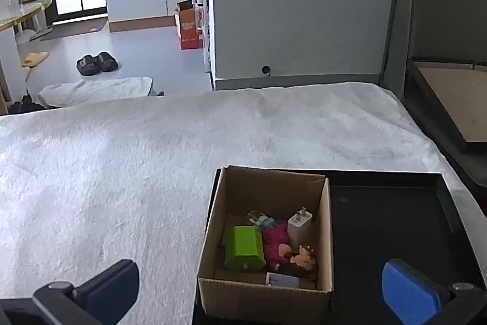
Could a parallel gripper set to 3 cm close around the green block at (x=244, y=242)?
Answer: no
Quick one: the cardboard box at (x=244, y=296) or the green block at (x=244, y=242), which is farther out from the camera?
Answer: the green block
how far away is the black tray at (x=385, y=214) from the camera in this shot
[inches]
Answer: ~23.8 in
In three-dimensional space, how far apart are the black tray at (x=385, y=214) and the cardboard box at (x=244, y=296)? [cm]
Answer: ~30.6 cm
